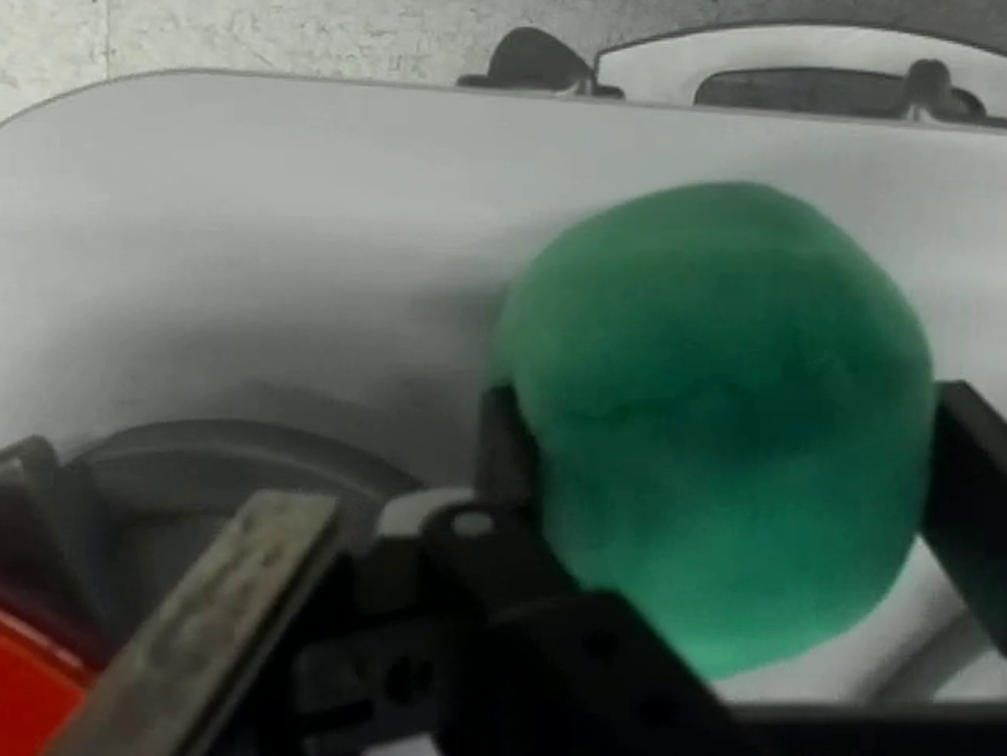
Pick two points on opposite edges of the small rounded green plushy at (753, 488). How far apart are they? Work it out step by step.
True size ≈ 6.7 cm
Endpoints: (654, 193), (808, 650)
Size in pixels = sqrt((808 - 654)^2 + (650 - 193)^2) = 482 px
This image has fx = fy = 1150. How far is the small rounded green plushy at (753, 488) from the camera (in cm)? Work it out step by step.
Distance from the camera = focal length * true size / size in pixels = 1150 * 6.7 / 482 = 16.0 cm
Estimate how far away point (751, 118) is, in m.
0.171
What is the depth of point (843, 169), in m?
0.169
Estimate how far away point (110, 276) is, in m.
0.188
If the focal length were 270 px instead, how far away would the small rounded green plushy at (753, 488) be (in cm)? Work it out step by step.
Distance from the camera = focal length * true size / size in pixels = 270 * 6.7 / 482 = 3.8 cm
